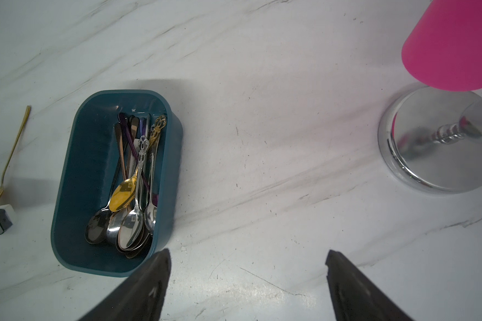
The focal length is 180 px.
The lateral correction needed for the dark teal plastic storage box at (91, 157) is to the left.
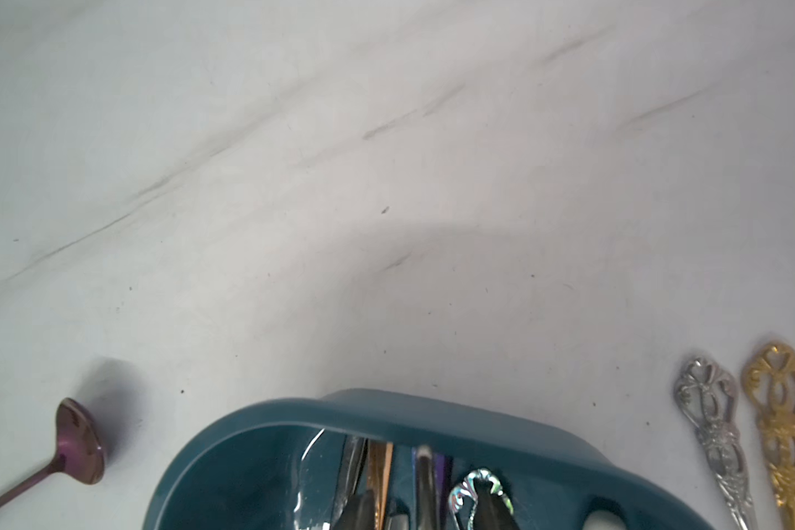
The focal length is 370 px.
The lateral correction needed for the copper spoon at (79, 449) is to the left.
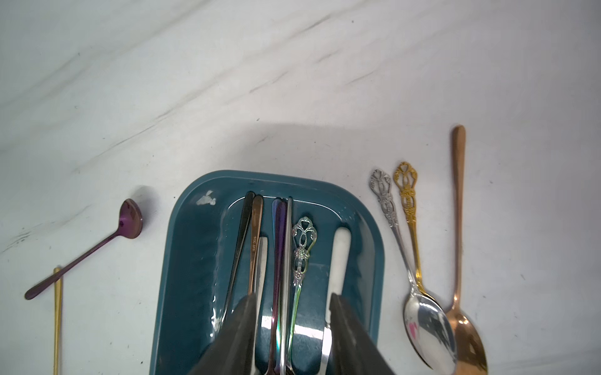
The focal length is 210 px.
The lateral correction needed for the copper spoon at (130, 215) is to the left.
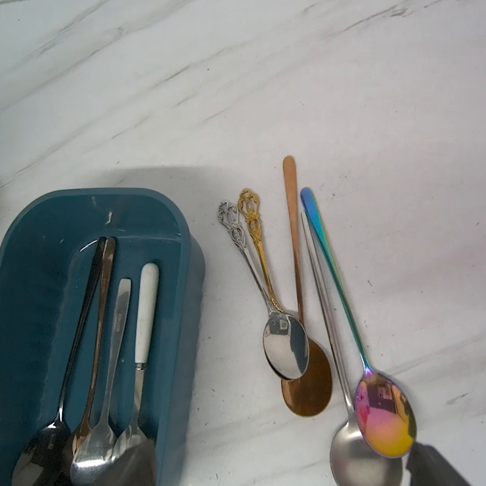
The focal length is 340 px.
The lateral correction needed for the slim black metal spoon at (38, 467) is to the left.
